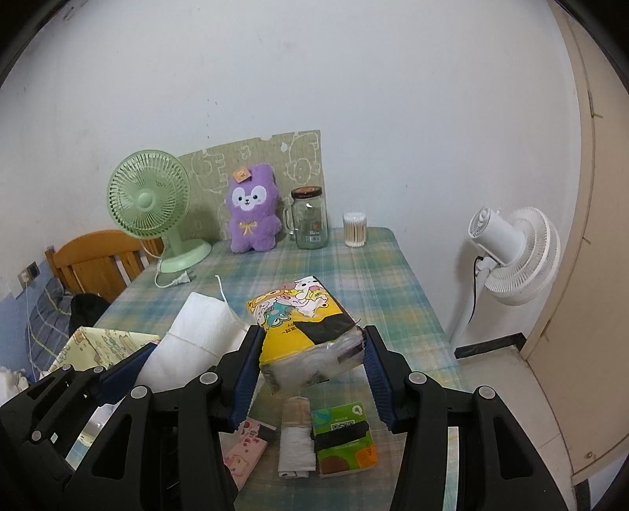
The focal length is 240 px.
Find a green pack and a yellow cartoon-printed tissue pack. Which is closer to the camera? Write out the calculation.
Green pack: pixel (357, 454), depth ~ 16.9 cm
Yellow cartoon-printed tissue pack: pixel (313, 341), depth ~ 9.9 cm
Comparison: 9.9 < 16.9
Closer: yellow cartoon-printed tissue pack
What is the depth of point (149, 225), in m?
0.462
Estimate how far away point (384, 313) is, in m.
0.364
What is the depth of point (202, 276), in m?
0.524
